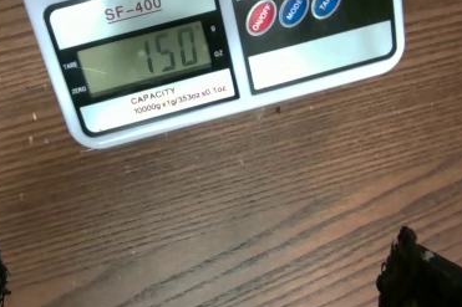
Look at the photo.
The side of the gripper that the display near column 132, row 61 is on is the left.
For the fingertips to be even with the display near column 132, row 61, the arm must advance 3 in.
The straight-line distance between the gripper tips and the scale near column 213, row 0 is 4 in.
